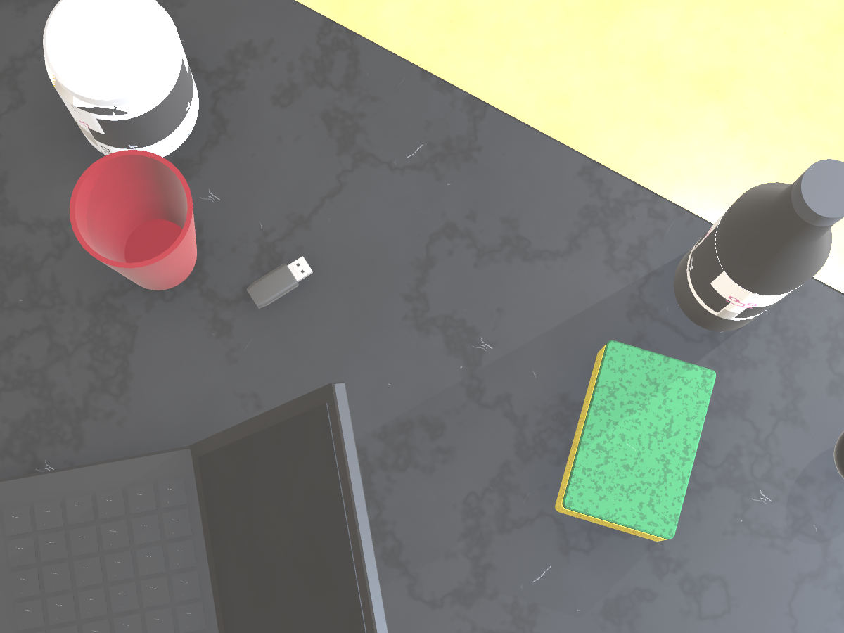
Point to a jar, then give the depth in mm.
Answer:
(122, 74), 825 mm

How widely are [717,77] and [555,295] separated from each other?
0.76 m

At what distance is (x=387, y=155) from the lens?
3.107 ft

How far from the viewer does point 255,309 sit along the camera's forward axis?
0.93 metres

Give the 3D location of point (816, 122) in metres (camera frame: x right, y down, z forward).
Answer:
(0.438, -0.216, 1.604)

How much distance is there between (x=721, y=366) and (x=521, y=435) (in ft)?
0.45

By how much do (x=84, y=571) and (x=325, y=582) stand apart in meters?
0.19

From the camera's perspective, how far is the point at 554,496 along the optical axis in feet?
2.98

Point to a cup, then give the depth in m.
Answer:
(136,218), 0.917 m

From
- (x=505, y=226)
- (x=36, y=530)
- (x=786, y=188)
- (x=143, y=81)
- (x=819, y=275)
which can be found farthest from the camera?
(x=819, y=275)

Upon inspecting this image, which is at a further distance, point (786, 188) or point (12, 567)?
point (12, 567)

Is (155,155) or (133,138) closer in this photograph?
(155,155)

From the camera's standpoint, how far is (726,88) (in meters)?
1.61

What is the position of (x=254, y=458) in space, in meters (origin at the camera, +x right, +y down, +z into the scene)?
(-0.095, 0.081, 0.822)

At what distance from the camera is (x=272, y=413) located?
0.80 metres

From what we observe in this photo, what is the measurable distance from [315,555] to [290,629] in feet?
0.18

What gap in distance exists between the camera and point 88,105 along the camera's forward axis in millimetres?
839

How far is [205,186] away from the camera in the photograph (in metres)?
0.94

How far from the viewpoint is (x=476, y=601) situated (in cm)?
89.5
